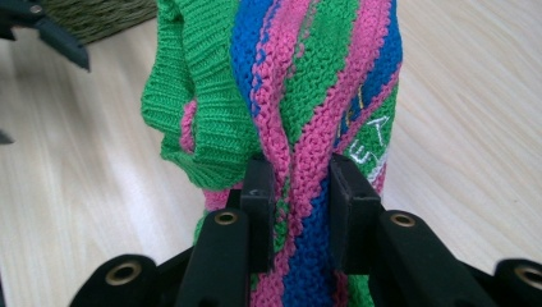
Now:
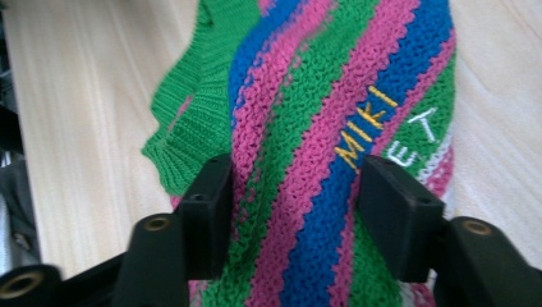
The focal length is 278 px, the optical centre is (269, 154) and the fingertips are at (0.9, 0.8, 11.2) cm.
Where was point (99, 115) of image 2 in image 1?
[49, 179]
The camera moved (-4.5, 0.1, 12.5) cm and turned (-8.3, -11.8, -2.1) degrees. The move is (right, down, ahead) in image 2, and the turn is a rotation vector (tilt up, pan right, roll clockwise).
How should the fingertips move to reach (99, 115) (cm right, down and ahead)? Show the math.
Same point in image 1: (49, 179)
Lens distortion: small
Corrected for the turn = (49, 179) rotated by (8.3, 11.8, 2.1) degrees = (130, 132)
Shift in x = 130 - 99 = 31 px
Pixels from centre = 130 - 269 = -139 px
Depth = (focal length * move right - pixels from centre * move ahead) / shift = (278 * (-4.5) - (-139) * 12.5) / 31 = (-1251 - (-1737.5)) / 31 = 486.5 / 31 = 15.7 cm
Right of the camera = (x - centre x) * depth / focal length = (99 - 269) * 15.7 / 278 = -9.6 cm
Down from the camera = (y - centre y) * depth / focal length = (115 - 154) * 15.7 / 278 = -2.2 cm
Offset = (right, down, depth) - fingertips = (-9.6, -2.2, 15.7) - (0.9, 0.8, 11.2) = (-10.5, -3.0, 4.5) cm
Would closing now pinch that exact spot? no
